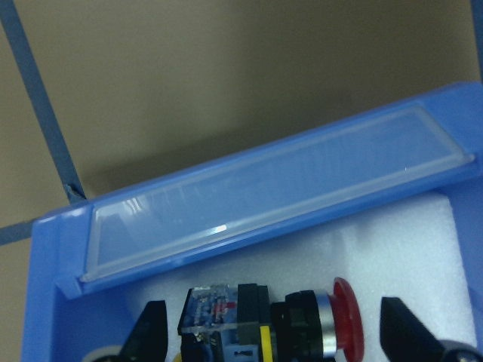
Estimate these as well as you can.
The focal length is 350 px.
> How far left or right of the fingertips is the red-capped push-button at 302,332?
1.2 cm to the right
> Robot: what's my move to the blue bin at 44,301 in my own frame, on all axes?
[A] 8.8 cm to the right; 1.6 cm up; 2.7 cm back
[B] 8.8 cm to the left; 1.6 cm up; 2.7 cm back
[B]
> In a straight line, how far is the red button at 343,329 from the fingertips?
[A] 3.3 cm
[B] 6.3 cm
[A]
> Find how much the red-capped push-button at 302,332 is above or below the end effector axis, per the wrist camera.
0.4 cm down
